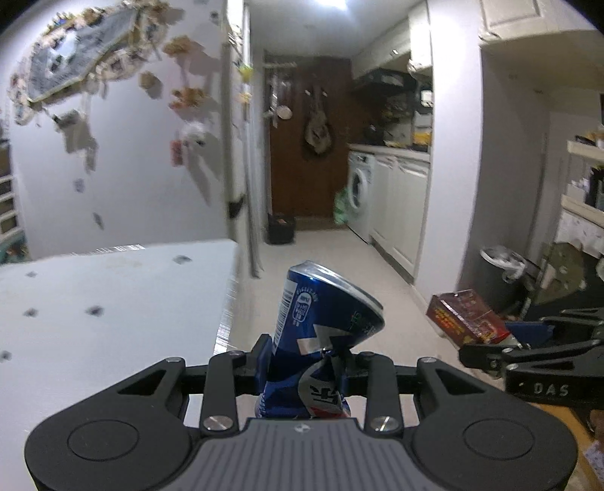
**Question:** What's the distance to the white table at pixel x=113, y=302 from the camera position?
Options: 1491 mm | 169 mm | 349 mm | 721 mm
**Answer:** 349 mm

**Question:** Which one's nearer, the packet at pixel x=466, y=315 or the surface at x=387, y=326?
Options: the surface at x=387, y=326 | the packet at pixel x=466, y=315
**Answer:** the packet at pixel x=466, y=315

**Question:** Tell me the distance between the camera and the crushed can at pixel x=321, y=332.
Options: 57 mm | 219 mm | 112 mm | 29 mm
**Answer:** 112 mm

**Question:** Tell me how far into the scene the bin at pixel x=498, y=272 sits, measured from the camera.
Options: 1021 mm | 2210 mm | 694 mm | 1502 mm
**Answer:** 1021 mm

